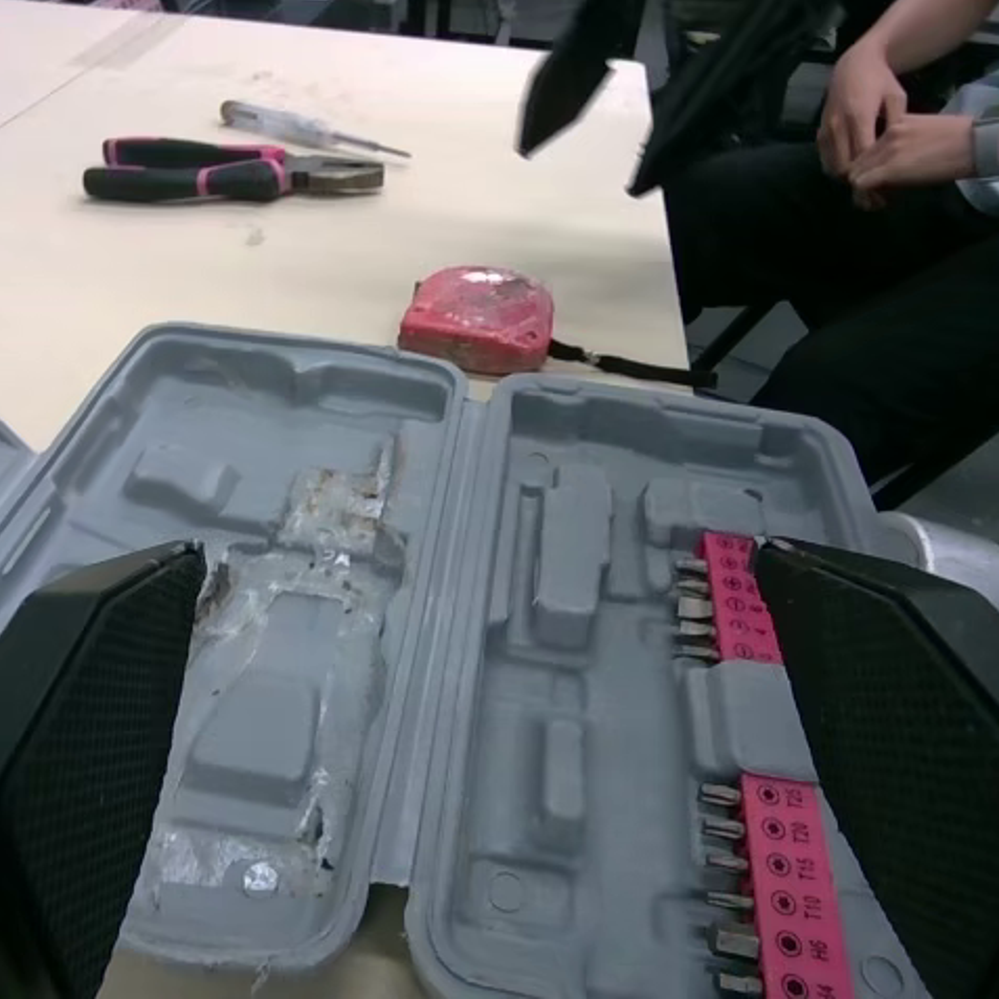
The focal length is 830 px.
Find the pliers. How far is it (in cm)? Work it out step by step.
Location: (151, 170)
Edge pixels: (86, 170), (384, 170)
Size in pixels = 384 − 86 = 298 px
Real size ≈ 15.0 cm
Depth = focal length × real size / size in pixels = 830 × 15.0 / 298 = 41.8 cm
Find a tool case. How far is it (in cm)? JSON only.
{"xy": [445, 696], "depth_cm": 19.7}
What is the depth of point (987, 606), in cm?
7.1
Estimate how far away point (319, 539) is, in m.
0.24
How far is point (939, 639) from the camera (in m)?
0.07
